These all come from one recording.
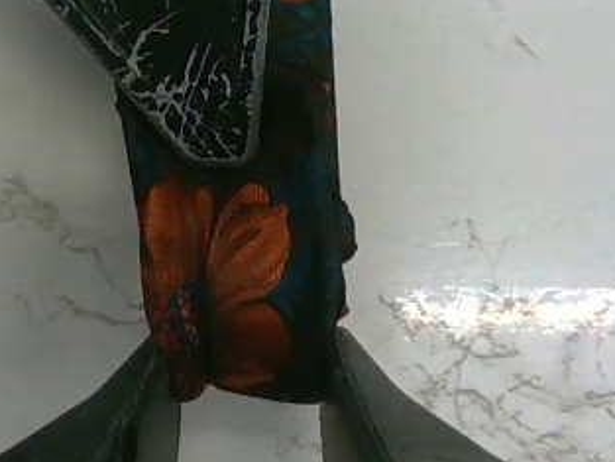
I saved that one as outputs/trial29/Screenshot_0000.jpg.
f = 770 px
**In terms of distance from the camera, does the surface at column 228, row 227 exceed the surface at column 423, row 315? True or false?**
false

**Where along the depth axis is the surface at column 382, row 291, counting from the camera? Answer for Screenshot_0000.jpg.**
Roughly 161 mm from the viewpoint.

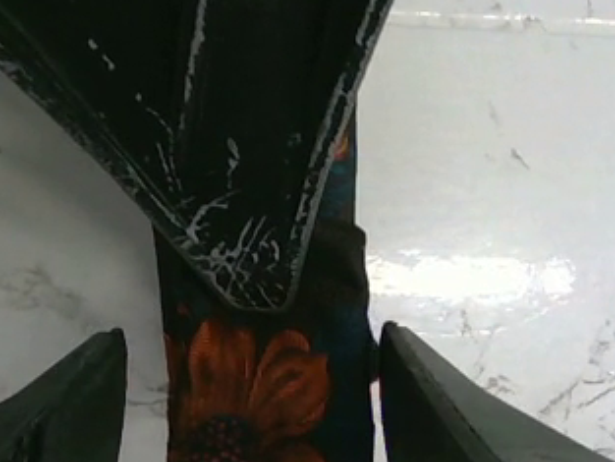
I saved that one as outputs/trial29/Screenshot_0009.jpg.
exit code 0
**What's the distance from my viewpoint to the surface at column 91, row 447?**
The depth is 118 mm.

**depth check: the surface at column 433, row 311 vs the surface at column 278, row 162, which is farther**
The surface at column 433, row 311, by depth.

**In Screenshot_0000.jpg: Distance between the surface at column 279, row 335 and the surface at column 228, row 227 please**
I'd say 20 mm.

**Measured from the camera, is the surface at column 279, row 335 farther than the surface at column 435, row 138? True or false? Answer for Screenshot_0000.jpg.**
false

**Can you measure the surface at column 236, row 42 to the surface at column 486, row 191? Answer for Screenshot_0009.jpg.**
Best guess: 81 mm.

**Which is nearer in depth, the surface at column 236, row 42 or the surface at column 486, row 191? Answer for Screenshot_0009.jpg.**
The surface at column 236, row 42 is nearer.

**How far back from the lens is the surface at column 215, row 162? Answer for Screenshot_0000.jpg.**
Somewhere near 127 mm.

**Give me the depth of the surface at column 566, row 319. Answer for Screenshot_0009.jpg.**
Estimated at 179 mm.

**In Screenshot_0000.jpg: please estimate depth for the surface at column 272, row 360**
About 129 mm.

